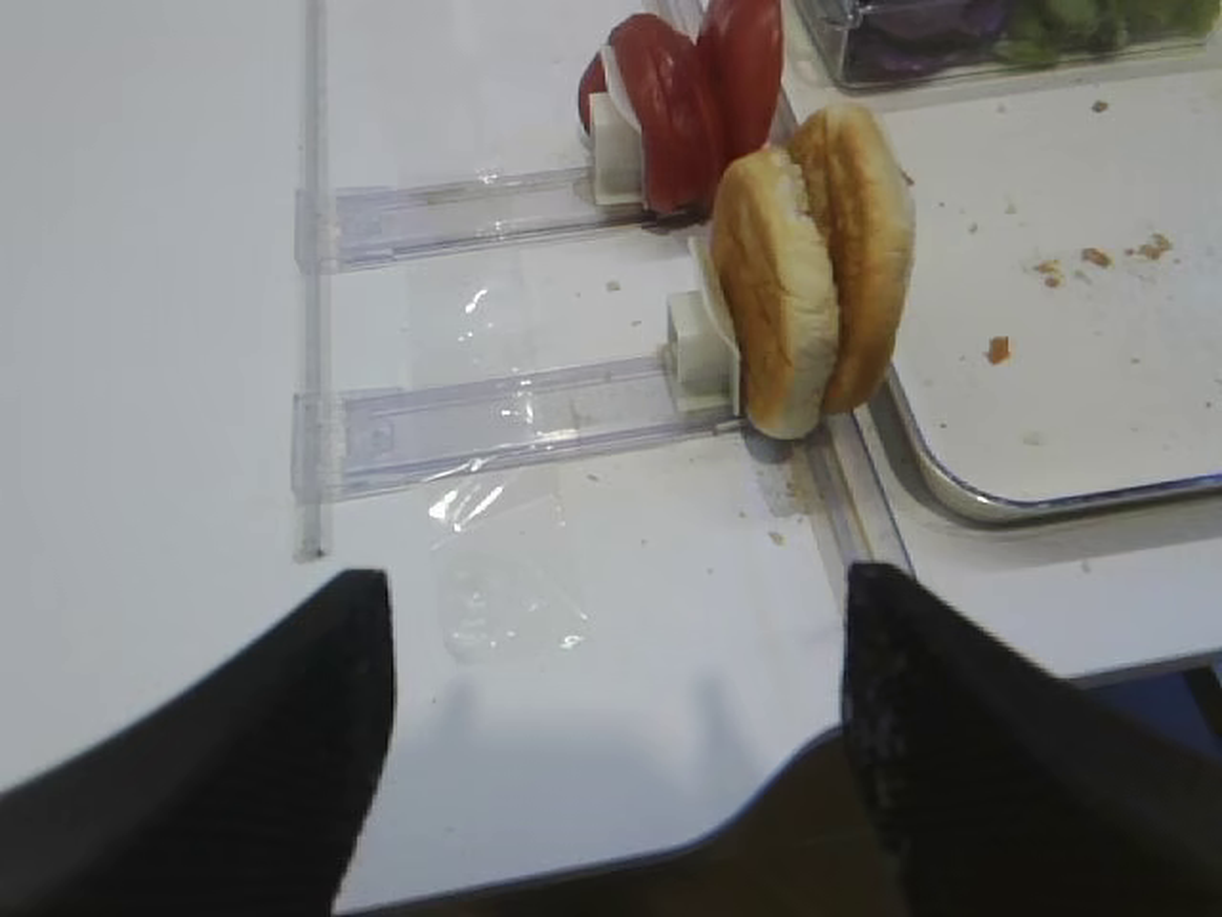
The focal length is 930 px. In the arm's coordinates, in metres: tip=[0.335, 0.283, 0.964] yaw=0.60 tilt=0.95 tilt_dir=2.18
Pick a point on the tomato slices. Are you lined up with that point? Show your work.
Tomato slices: at (688, 86)
Where the gripper would land if lowered vertically: (624, 840)
Error right in the image: about 0.028 m
Error up in the image: about 0.240 m
Image right, in the arm's axes = (cos(yaw), sin(yaw)) = (cos(0.60), sin(0.60)) = (0.825, 0.565)
Image up, in the arm's axes = (-sin(yaw), cos(yaw)) = (-0.565, 0.825)
Move = error right * image right + error up * image up = 0.028 * (0.825, 0.565) + 0.240 * (-0.565, 0.825) = (-0.112, 0.214) m
New position = tip + move = (0.335, 0.283) + (-0.112, 0.214) = (0.223, 0.497) m
Length of the move = sqrt((-0.112)^2 + 0.214^2) = 0.242 m
Lined up (within 0.02 m)? 0.242 >= 0.02, so no
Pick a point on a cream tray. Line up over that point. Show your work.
Cream tray: at (993, 501)
Where the gripper would land if lowered vertically: (624, 840)
Error right in the image: about 0.115 m
Error up in the image: about 0.092 m
Image right, in the arm's axes = (cos(yaw), sin(yaw)) = (cos(0.60), sin(0.60)) = (0.825, 0.565)
Image up, in the arm's axes = (-sin(yaw), cos(yaw)) = (-0.565, 0.825)
Move = error right * image right + error up * image up = 0.115 * (0.825, 0.565) + 0.092 * (-0.565, 0.825) = (0.043, 0.141) m
New position = tip + move = (0.335, 0.283) + (0.043, 0.141) = (0.378, 0.424) m
Length of the move = sqrt(0.043^2 + 0.141^2) = 0.147 m
Lined up already (within 0.02 m)? 0.147 >= 0.02, so no
